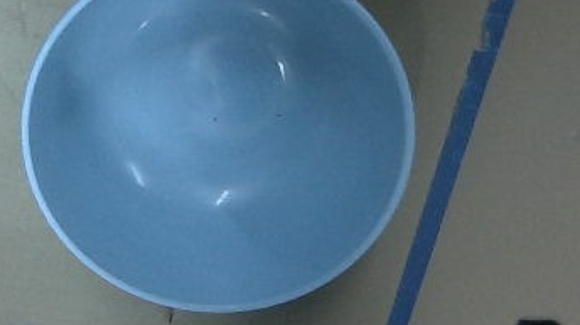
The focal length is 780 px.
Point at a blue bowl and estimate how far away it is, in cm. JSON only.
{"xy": [218, 118], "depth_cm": 32.1}
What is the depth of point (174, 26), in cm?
30.0
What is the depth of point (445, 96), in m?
0.325
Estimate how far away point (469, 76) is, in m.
0.322
